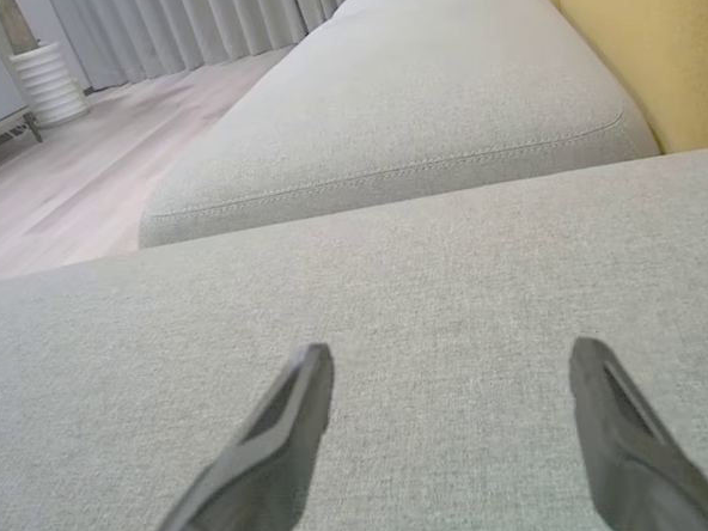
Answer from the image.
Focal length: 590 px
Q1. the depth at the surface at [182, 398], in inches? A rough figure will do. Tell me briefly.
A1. Around 10 inches.

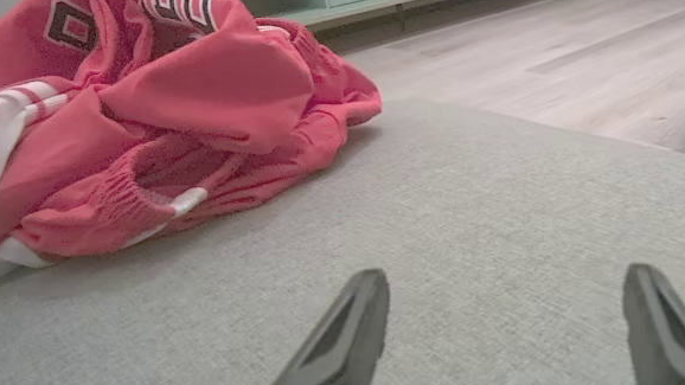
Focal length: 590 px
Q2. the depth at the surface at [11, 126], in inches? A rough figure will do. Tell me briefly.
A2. Around 12 inches.

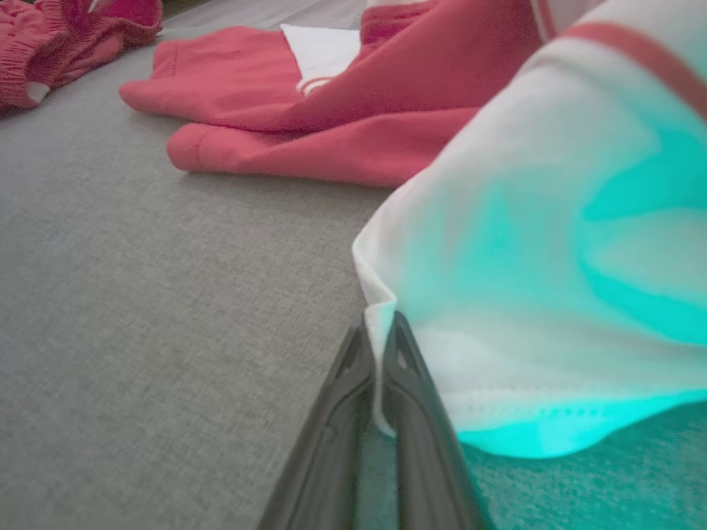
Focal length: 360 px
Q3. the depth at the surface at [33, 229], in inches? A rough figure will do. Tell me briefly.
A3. Around 6 inches.

